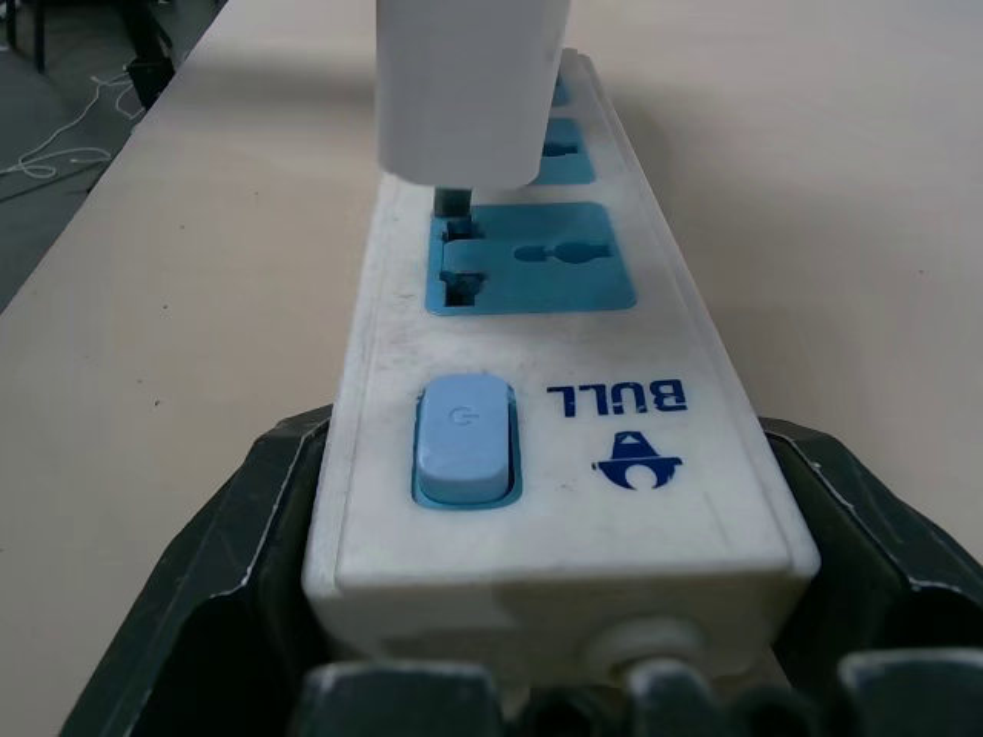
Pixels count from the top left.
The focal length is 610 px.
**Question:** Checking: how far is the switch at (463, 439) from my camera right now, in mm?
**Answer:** ~68 millimetres

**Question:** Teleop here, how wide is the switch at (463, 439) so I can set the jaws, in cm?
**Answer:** ~1.2 centimetres

